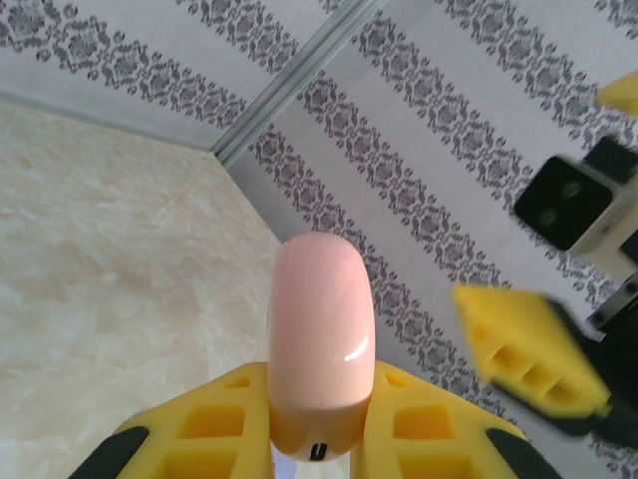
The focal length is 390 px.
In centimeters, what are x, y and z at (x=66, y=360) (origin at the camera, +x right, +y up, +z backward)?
(-16.4, -7.8, -25.8)

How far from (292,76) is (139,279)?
492 mm

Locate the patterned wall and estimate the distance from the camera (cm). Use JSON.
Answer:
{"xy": [419, 150], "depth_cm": 64.9}

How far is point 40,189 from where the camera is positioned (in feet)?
1.115

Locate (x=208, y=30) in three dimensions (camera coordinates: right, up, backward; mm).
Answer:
(-139, 284, -521)

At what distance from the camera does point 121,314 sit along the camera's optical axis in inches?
12.50

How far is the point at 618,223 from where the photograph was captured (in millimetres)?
187

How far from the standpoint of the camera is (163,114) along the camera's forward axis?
0.595m

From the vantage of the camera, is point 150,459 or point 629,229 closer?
point 150,459

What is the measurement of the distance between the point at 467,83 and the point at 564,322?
0.545 m

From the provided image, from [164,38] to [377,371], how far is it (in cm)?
53.2

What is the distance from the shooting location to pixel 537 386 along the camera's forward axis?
14.6cm

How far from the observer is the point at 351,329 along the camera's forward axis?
0.071m

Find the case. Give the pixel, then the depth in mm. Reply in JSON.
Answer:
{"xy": [321, 319], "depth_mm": 71}

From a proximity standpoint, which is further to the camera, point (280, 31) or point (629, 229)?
point (280, 31)

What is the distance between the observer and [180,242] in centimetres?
44.8

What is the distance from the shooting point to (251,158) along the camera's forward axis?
2.492 ft

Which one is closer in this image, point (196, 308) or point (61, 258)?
point (61, 258)

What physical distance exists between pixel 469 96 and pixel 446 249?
0.808 ft
